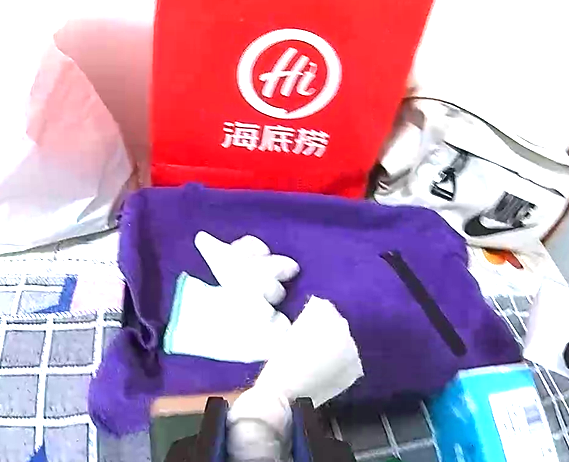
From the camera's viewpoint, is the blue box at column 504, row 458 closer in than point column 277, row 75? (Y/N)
Y
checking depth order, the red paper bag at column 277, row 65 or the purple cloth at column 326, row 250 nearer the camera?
The red paper bag
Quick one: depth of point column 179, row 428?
About 16.5 cm
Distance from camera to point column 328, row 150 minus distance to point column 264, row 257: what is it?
About 7.8 cm
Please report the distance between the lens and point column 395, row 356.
About 30.3 cm
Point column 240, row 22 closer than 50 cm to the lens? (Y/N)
Y
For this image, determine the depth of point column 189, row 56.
About 28.2 cm
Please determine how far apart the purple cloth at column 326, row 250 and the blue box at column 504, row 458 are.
About 25.4 cm
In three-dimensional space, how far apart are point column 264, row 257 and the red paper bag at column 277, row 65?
About 16.3 cm
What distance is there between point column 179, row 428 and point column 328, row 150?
About 28.5 cm
